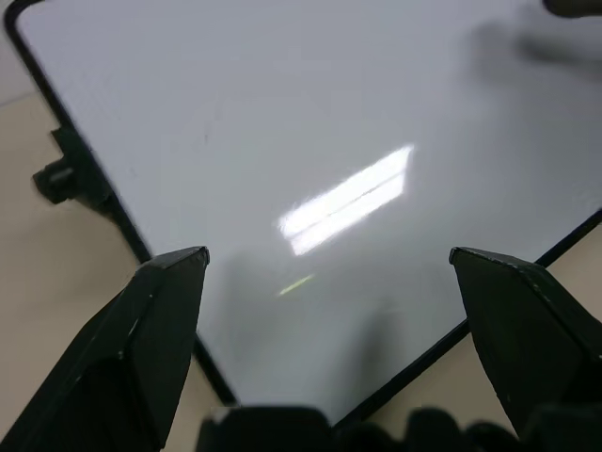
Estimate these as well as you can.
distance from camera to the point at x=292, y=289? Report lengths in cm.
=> Approximately 12 cm.
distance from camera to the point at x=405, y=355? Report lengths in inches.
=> Close to 5 in.
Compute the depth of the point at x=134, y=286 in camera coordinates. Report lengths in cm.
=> That's 7 cm.
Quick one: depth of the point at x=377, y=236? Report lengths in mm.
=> Depth: 134 mm.
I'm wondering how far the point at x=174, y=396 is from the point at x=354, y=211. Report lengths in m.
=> Approximately 0.09 m.
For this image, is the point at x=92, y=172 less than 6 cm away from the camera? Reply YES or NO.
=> NO
